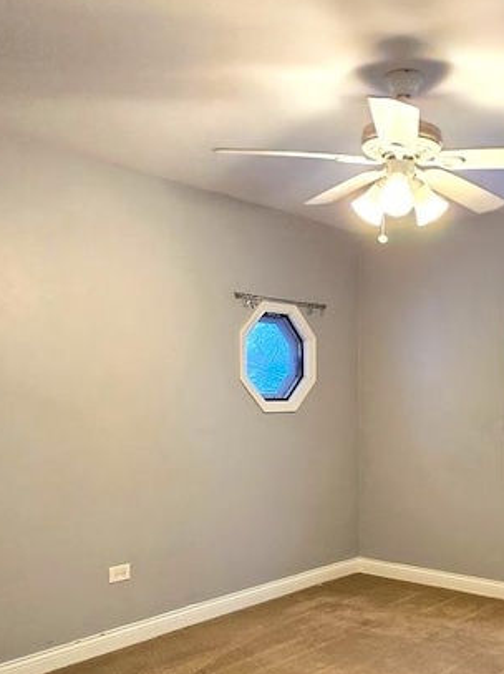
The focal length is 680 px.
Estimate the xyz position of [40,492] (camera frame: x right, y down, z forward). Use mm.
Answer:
(-985, 753, 3331)

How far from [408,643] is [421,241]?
8.64 ft

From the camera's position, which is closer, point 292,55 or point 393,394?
point 292,55

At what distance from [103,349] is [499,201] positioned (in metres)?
2.02

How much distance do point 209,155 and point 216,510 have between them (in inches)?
75.6

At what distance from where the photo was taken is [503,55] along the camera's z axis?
2371 millimetres

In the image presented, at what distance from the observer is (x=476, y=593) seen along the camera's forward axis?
4.11 meters

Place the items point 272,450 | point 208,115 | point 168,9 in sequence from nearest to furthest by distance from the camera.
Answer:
point 168,9 < point 208,115 < point 272,450

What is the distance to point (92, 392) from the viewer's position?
140 inches

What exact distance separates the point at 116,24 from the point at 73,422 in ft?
5.93

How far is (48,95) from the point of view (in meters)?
2.97

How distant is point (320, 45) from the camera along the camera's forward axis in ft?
7.86

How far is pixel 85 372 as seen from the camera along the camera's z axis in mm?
3533

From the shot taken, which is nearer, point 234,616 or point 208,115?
point 208,115

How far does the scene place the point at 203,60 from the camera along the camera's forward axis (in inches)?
101

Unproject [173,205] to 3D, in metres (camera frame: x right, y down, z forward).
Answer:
(-0.40, -0.67, 3.96)

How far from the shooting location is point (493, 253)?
14.0 feet

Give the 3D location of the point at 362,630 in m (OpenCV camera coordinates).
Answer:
(0.61, 1.64, 3.56)

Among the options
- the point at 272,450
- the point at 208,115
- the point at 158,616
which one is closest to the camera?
the point at 208,115

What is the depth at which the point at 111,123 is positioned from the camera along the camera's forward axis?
3.22 metres

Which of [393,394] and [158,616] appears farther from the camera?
[393,394]

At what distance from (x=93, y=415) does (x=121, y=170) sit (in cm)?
125

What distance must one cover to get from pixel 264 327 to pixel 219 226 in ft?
2.18
